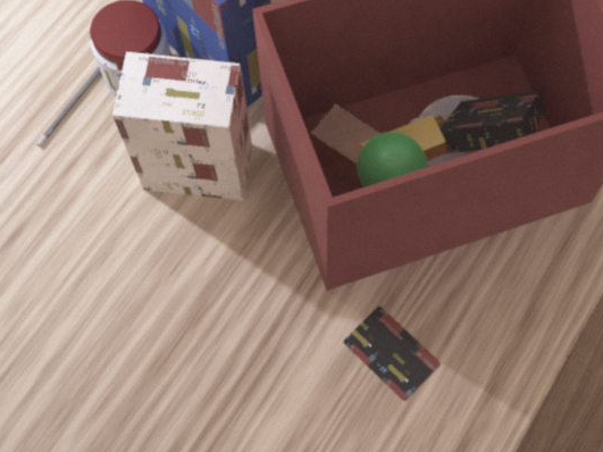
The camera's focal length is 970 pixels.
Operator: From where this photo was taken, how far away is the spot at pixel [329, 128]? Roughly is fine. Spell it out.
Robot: Nine hundred ninety-six millimetres
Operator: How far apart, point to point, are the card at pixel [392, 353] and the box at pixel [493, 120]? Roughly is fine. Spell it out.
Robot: Two hundred fifty-two millimetres
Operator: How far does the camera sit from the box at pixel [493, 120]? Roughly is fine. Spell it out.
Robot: Nine hundred forty-seven millimetres
